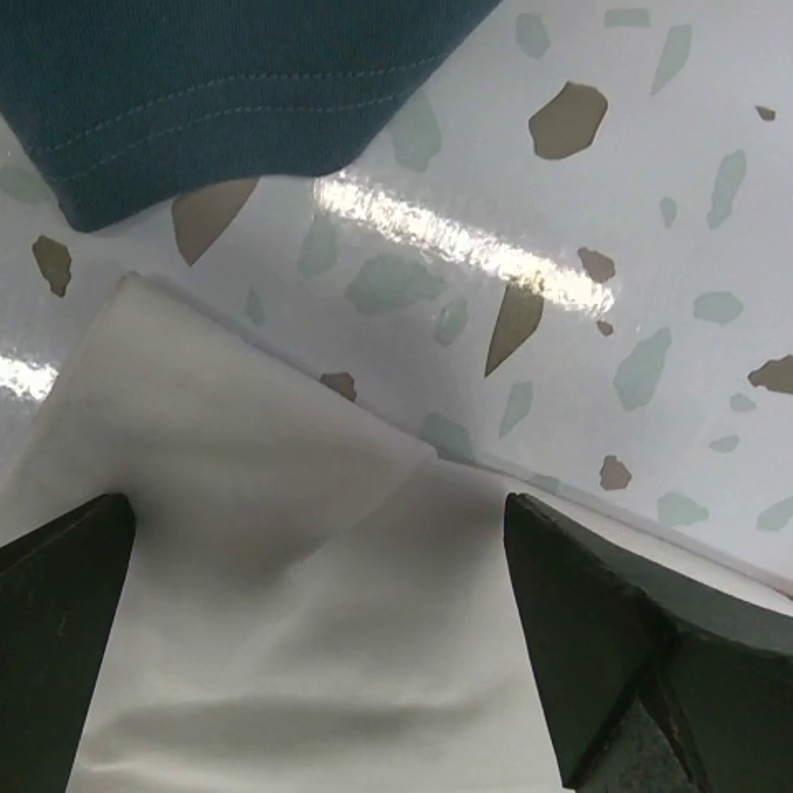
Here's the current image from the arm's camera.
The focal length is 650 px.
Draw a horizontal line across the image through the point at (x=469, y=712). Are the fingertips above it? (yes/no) yes
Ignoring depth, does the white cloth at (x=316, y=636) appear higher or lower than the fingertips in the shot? lower
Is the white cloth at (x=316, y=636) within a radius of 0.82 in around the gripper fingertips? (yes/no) no
